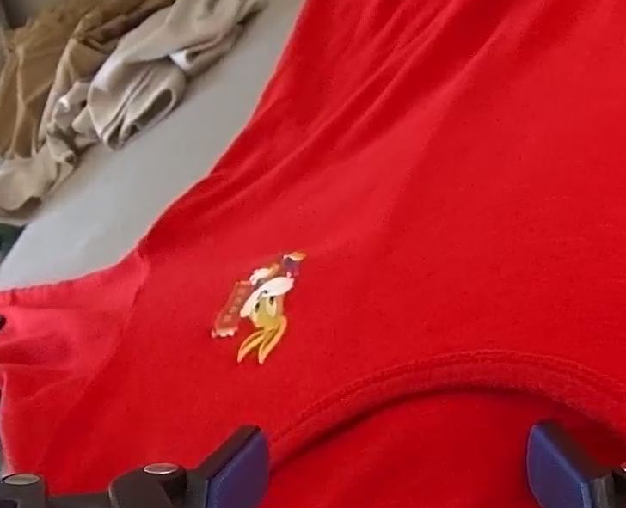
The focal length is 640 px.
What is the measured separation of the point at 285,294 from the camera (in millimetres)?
248

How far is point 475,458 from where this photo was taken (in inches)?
5.95

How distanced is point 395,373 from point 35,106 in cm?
70.4

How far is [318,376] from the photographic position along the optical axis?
206 millimetres

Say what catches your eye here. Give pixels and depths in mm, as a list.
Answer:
- red T-shirt (564,167): 212 mm

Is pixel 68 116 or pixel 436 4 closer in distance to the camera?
pixel 436 4

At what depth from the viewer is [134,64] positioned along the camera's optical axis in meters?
0.588

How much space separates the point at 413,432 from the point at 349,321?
0.057m

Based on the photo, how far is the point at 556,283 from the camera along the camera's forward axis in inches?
6.95

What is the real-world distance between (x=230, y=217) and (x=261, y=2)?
333mm

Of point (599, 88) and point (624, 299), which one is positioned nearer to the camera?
point (624, 299)

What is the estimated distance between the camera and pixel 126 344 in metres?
0.284

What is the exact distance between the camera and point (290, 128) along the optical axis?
0.380m

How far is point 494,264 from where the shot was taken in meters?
0.198

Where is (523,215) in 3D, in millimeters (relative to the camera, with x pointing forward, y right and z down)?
(207, 70, -14)

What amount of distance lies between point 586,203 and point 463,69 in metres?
0.141

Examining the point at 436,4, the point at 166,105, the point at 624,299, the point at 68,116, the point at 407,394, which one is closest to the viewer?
the point at 624,299

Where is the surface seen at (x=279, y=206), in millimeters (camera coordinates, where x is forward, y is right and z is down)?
(315, -17, -23)
